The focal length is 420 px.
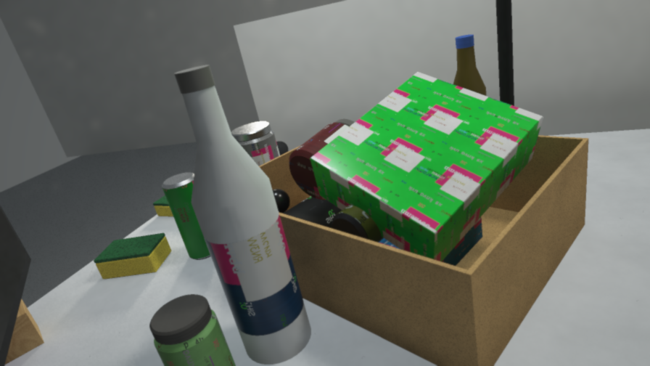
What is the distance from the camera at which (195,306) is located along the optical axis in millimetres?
395

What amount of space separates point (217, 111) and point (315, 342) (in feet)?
0.870

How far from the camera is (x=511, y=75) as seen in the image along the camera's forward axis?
596mm

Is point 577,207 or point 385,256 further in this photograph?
point 577,207

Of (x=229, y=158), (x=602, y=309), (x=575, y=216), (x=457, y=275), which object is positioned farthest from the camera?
(x=575, y=216)

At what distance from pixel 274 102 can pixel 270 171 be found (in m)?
0.604

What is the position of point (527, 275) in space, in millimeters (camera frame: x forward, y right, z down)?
(409, 199, 91)

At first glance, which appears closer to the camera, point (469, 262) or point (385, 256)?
point (385, 256)

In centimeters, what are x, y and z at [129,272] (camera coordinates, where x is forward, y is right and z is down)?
(66.1, -31.1, 14.2)

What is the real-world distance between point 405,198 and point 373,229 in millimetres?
58

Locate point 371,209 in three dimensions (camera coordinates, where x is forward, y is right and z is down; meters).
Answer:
(0.434, 0.048, 0.028)

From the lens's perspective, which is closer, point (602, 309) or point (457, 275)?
point (457, 275)

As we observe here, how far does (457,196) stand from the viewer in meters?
0.395

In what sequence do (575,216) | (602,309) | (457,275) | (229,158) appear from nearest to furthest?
(457,275)
(229,158)
(602,309)
(575,216)

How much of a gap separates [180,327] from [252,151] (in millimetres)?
449

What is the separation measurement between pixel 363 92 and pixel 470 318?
855 mm

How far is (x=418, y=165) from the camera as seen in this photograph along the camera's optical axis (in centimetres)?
43.0

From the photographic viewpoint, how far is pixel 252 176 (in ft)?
1.235

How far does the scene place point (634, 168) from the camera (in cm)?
65.0

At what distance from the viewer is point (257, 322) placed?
413mm

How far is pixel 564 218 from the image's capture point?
18.59 inches

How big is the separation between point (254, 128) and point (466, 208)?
1.618ft

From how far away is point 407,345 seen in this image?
0.412 m
